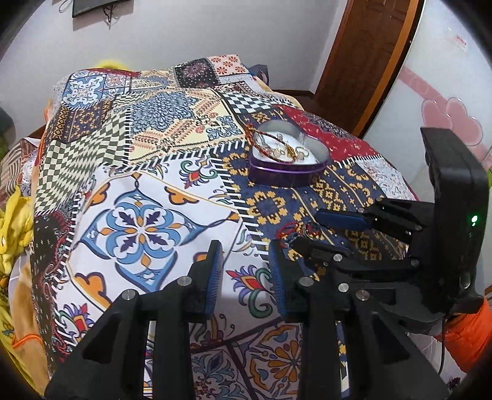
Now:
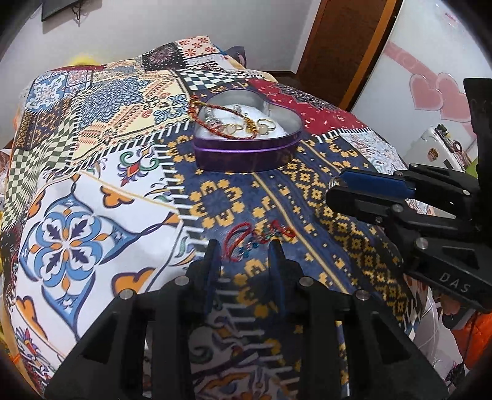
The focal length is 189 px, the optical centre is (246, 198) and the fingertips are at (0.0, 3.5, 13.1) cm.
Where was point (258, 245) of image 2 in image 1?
[298, 239]
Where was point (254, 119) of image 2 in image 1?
[293, 147]
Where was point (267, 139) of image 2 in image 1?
[303, 164]
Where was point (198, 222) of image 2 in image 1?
[254, 219]
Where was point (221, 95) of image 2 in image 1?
[266, 123]
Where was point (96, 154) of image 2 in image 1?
[156, 159]
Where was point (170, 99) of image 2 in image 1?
[219, 119]
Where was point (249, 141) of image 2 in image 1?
[290, 164]
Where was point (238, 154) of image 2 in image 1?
[282, 173]
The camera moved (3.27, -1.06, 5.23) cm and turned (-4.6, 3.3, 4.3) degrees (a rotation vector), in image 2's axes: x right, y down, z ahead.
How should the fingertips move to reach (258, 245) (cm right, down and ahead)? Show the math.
Match in image 1: (298, 239)
Lens distortion: too large to triangulate
Depth ≈ 12.7 cm
Right of the camera = (x - centre x) × depth / focal length = (258 - 246) × 12.7 / 189 = 0.8 cm
Down from the camera = (y - centre y) × depth / focal length = (245 - 198) × 12.7 / 189 = 3.2 cm
From the fingertips = (right, down, depth) - fingertips = (0.8, 3.2, 12.7) - (0.0, 3.5, 13.1) = (0.8, -0.3, -0.4) cm
Between the fingers? yes
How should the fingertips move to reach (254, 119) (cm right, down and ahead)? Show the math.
Match in image 1: (293, 147)
Lens distortion: too large to triangulate
Depth ≈ 17.8 cm
Right of the camera ≈ 0.7 cm
Down from the camera ≈ -7.9 cm
From the fingertips = (right, down, depth) - fingertips = (0.7, -7.9, 17.8) - (0.0, 3.5, 13.1) = (0.7, -11.4, 4.7) cm
Between the fingers? no
